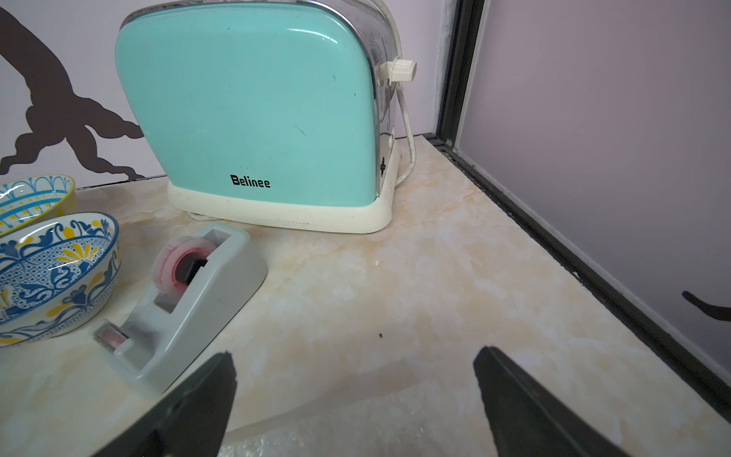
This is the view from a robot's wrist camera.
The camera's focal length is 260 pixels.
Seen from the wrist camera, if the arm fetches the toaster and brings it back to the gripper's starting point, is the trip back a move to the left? no
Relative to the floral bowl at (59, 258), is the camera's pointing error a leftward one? no
